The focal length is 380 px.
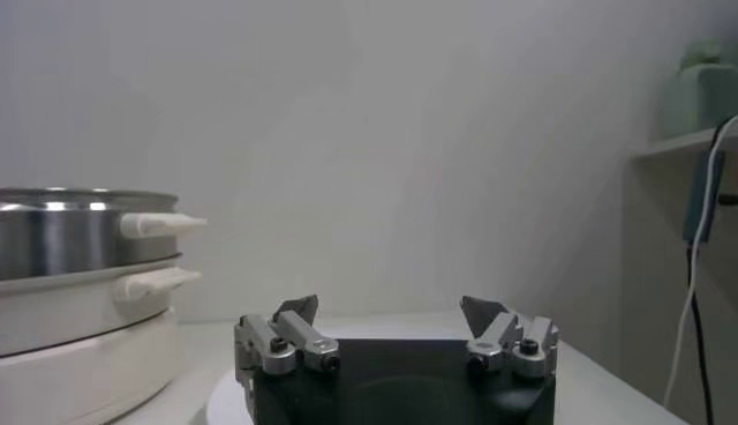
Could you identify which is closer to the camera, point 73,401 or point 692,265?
point 73,401

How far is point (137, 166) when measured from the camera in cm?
71.0

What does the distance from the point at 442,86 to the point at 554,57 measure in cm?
22.4

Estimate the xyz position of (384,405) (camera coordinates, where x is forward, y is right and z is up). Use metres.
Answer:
(0.123, 0.004, -0.063)

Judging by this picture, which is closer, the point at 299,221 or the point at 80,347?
the point at 80,347

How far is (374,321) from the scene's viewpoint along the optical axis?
2.220ft

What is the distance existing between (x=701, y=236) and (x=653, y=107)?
0.36 meters

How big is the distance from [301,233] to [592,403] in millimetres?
520

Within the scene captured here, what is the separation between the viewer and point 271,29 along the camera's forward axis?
0.71m

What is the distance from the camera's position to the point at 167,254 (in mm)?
424

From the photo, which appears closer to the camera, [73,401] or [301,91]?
[73,401]

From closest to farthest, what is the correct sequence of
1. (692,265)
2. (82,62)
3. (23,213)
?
1. (23,213)
2. (692,265)
3. (82,62)

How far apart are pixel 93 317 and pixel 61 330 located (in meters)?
0.02

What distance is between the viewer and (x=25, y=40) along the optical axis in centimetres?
70.2

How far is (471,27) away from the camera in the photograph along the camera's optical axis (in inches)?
28.07

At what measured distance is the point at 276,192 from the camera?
0.71 metres

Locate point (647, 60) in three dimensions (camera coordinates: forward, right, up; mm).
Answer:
(729, 534, 299)

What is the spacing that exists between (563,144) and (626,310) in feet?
1.16

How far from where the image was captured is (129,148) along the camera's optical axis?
2.325 ft

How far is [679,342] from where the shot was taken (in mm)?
448

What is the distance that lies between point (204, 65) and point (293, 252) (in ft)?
1.28

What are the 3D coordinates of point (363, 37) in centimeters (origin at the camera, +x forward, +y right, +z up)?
(70.9, -1.8, 33.2)

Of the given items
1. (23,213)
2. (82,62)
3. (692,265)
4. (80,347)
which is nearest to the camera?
(23,213)
